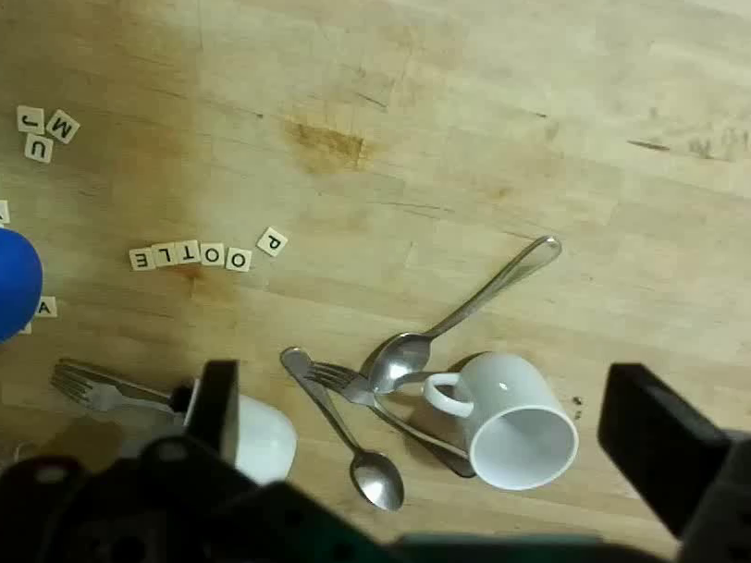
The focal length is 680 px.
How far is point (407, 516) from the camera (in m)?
0.672
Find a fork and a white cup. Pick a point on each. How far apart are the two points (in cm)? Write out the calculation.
Fork: at (332, 375), depth ≈ 59.5 cm
White cup: at (517, 426), depth ≈ 54.6 cm
Difference in the image plane ≈ 15.0 cm
Depth difference = 59.5 - 54.6 = 4.9 cm
Straight-line distance = √(difference in the image plane² + depth difference²) = √(15.0² + 4.9²) = 15.8 cm
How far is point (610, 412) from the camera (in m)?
0.156
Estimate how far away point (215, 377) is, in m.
0.145
